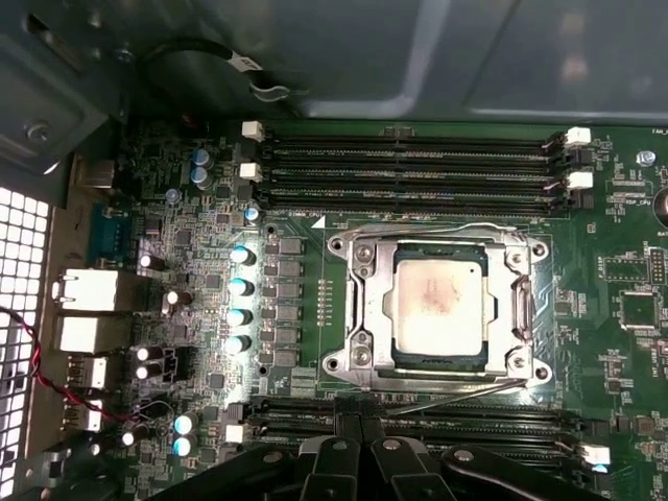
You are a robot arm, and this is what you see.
From this vantage point, how far off is the cpu cover at <528, 303>, in cm? Just the number.
Answer: 18.5
the depth at the spot at <341, 255>, in cm? Just the number.
Answer: 19.5
Determine the distance from the cpu cover at <528, 303> to the spot at <224, 134>. (Unit: cm) Just the number.
Answer: 16.6
What's the camera depth reading for the green motherboard at <167, 210>, in cm? Just the number.
Answer: 20.3
What depth would a depth sensor at the camera report for the spot at <420, 95>, in cm? Just the number.
Answer: 18.5
From this vantage point, how far off is the spot at <582, 374>, in cm? Just the number.
Answer: 18.4
Is the spot at <331, 160> less than 8.5 cm out from the lens?
Answer: No.
